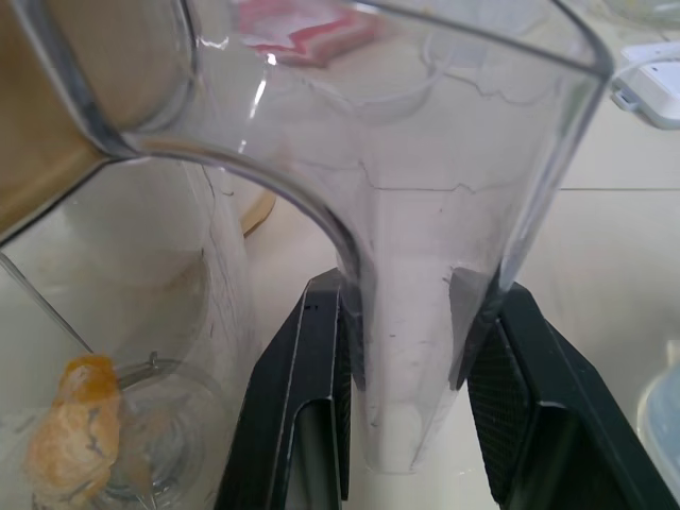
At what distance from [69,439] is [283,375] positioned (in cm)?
7.4

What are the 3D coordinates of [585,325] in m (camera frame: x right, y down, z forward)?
(0.123, 0.035, 0.207)

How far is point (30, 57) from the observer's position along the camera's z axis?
81 millimetres

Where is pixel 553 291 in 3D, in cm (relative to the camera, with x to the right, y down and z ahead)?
(11.3, 2.0, 22.0)

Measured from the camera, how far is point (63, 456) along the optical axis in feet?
0.33

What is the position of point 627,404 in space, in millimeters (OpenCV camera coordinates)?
(124, 64, 179)

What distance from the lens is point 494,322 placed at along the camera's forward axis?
0.07 m

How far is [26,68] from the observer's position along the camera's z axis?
0.08 m

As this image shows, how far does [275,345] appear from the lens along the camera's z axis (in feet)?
0.22

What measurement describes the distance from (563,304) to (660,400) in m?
0.06

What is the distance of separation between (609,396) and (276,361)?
5.0 cm

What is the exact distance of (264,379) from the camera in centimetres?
6.2

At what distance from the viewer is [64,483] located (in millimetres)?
98

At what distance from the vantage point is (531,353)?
6.4cm

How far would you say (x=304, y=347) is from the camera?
6.6 centimetres
